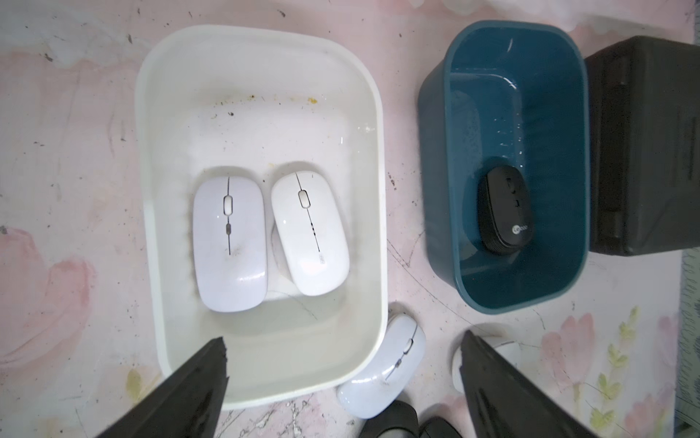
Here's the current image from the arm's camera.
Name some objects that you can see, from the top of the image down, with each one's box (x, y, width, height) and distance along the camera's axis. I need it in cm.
- blue plastic bin: [418, 21, 172, 293], 29.1 cm
- white plastic bin: [135, 26, 252, 384], 22.5 cm
- black computer mouse: [477, 166, 57, 89], 26.8 cm
- white computer mouse: [271, 171, 78, 125], 21.3 cm
- white computer mouse: [192, 176, 75, 136], 20.0 cm
- white computer mouse: [337, 314, 88, 105], 25.3 cm

